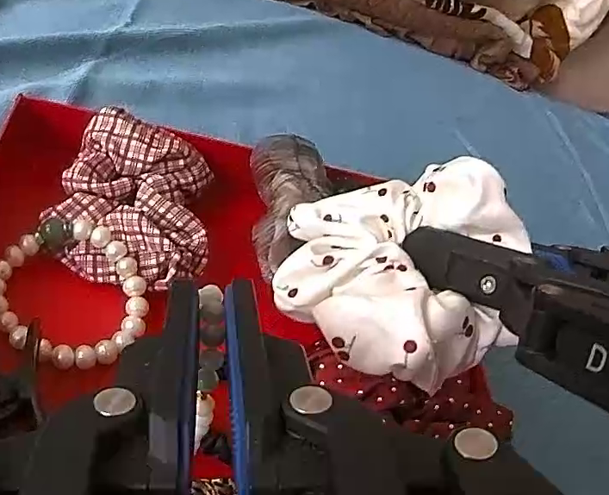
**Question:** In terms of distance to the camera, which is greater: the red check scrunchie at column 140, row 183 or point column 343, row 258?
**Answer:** the red check scrunchie at column 140, row 183

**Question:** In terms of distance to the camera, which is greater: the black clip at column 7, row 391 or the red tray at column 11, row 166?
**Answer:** the red tray

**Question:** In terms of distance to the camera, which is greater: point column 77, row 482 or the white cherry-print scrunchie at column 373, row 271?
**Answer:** the white cherry-print scrunchie at column 373, row 271

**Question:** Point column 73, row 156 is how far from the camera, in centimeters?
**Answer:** about 24.8 cm

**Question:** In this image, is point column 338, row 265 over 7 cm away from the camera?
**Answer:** yes

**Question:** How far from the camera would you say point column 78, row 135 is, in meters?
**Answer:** about 0.243 m

